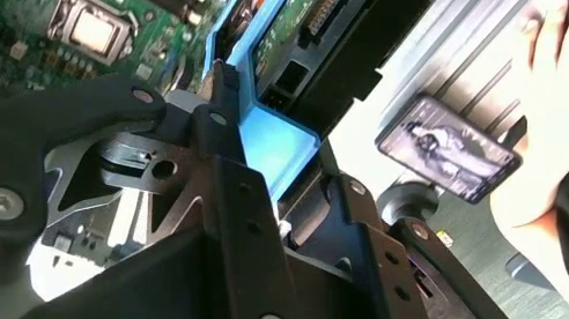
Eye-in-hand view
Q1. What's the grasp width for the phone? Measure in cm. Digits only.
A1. 7.6

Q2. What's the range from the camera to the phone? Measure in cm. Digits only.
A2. 48.8

